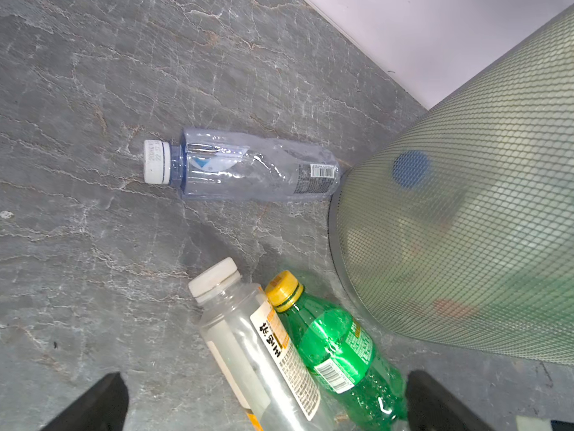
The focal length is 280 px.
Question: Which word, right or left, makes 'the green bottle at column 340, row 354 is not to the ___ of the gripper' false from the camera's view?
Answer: right

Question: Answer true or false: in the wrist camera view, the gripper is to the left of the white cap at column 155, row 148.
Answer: false

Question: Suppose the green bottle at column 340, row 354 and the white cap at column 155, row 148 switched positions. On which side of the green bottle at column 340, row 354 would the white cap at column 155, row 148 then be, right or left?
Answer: right

